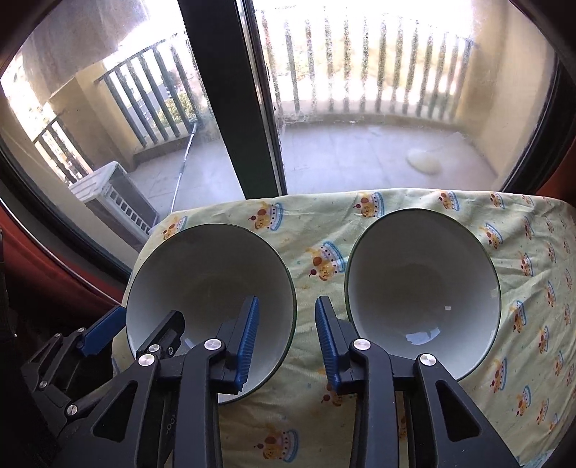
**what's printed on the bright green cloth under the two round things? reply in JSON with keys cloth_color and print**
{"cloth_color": "pale yellow or cream, not bright green", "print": "small orange and blue motifs"}

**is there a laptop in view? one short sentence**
No, there's no laptop in view.

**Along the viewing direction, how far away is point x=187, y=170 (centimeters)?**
Close to 148.3cm.

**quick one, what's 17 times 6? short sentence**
17 times 6 is 102.

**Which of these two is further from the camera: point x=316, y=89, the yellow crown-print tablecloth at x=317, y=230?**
It's point x=316, y=89.

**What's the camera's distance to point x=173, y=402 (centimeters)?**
Somewhere near 6.6cm.

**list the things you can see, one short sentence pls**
Two dark grey round objects, a patterned cloth, black gripper parts with blue pieces, a window with a railing outside, and some dark red fabric at the edges.

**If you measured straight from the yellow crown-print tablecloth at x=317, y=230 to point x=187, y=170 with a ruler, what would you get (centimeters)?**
Just about 158.3cm.

